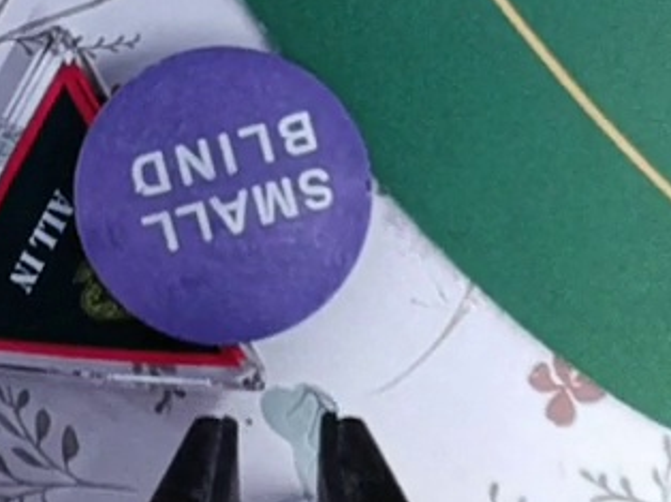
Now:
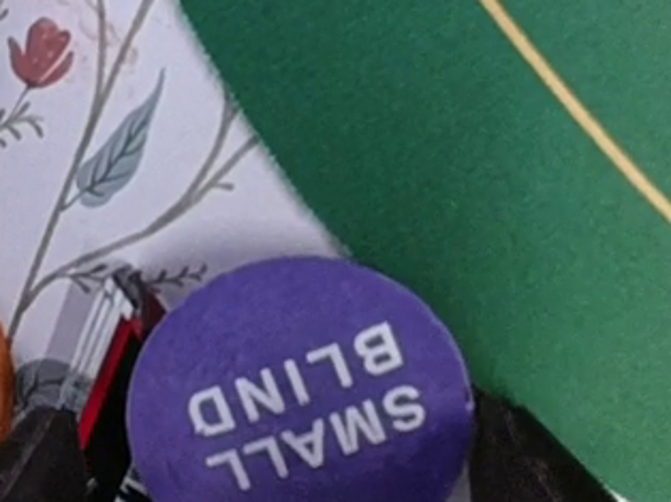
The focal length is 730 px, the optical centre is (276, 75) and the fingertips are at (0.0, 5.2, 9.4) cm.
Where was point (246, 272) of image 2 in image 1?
[193, 55]
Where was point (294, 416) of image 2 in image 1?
[222, 184]
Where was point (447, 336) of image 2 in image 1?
[355, 131]
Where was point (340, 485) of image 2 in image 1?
[256, 255]
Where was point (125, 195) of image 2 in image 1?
out of view
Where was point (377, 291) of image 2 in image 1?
[301, 84]
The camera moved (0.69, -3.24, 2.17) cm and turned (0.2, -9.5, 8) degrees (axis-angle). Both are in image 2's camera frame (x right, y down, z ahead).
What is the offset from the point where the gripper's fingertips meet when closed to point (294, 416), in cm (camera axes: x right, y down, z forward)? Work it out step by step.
In image 1: (222, 184)
Lens distortion: too large to triangulate
Depth by eye ≈ 8.8 cm
Right of the camera ≈ 0.2 cm
Down from the camera ≈ 4.4 cm
From the fingertips = (right, down, depth) - fingertips = (0.2, 4.4, 8.8) - (0.0, 5.2, 9.4) = (0.2, -0.8, -0.6) cm
Between the fingers? yes
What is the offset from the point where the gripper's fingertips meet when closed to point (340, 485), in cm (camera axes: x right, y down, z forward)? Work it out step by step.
In image 1: (256, 255)
Lens distortion: too large to triangulate
Depth by eye ≈ 8.6 cm
Right of the camera ≈ 0.9 cm
Down from the camera ≈ 5.4 cm
From the fingertips = (right, down, depth) - fingertips = (0.9, 5.4, 8.6) - (0.0, 5.2, 9.4) = (0.9, 0.2, -0.8) cm
Between the fingers? yes
